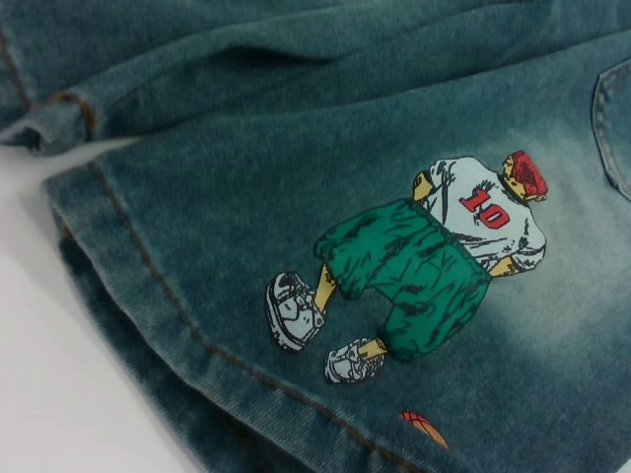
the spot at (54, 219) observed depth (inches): 7.3
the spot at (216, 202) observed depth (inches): 8.1
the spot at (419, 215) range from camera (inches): 9.7
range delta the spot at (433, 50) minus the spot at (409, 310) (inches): 1.5
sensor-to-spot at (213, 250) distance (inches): 7.9
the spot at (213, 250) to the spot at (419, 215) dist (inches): 3.6
